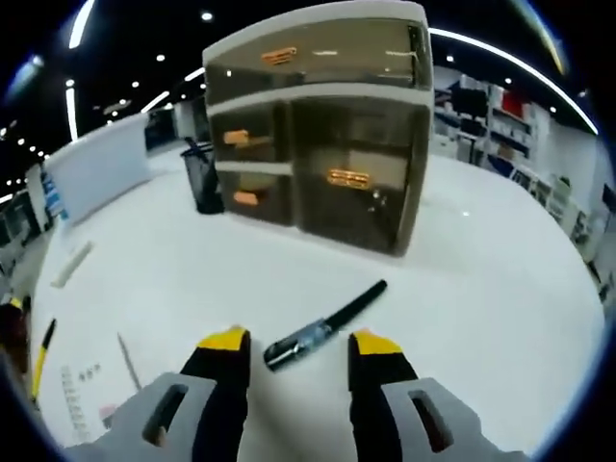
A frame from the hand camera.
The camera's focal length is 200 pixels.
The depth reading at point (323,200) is 180 mm.
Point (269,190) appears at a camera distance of 202 mm.
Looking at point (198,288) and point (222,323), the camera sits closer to point (222,323).
